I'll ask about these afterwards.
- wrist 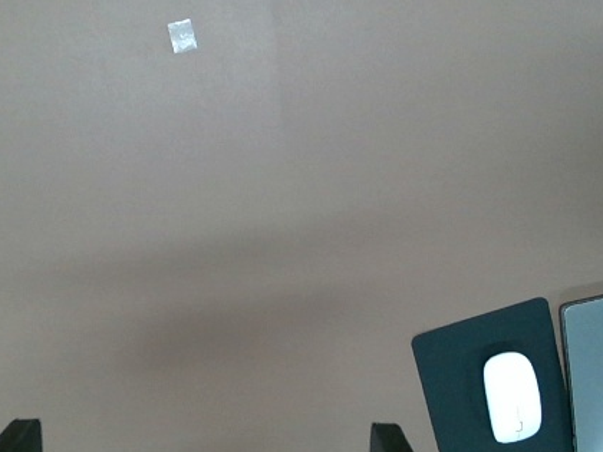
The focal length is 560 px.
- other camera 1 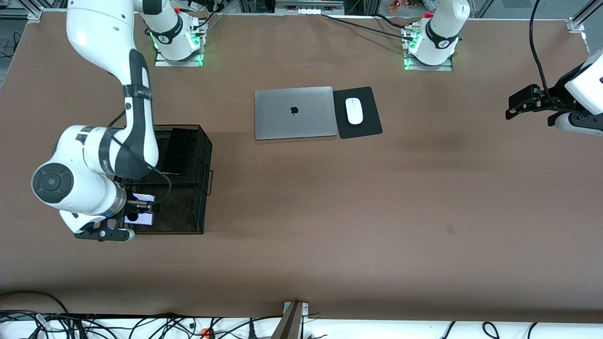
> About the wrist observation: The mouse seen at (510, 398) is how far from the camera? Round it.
63 cm
